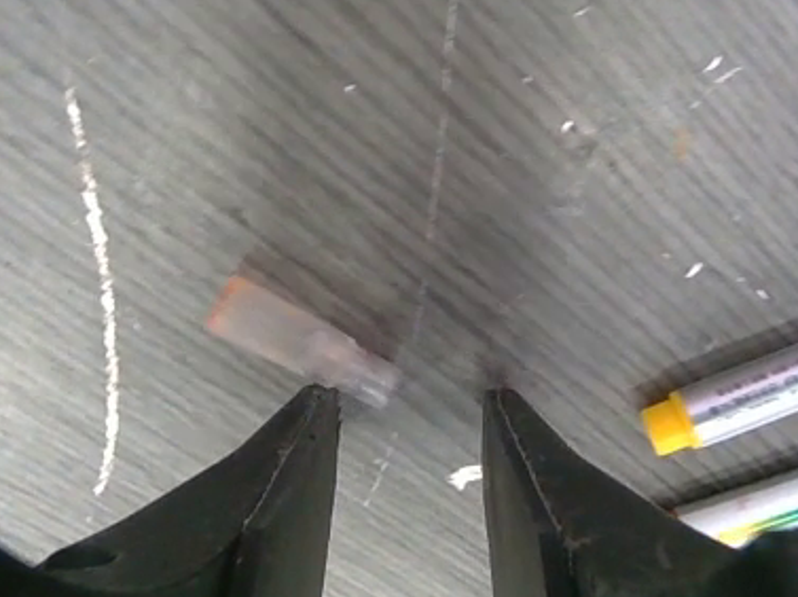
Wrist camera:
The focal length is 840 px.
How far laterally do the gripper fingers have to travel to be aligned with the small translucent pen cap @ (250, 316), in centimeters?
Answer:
2.6 cm left
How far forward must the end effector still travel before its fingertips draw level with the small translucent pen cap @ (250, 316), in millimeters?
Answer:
approx. 6 mm
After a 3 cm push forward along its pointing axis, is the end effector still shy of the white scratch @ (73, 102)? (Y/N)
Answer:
N
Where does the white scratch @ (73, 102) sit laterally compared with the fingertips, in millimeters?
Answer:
49 mm left
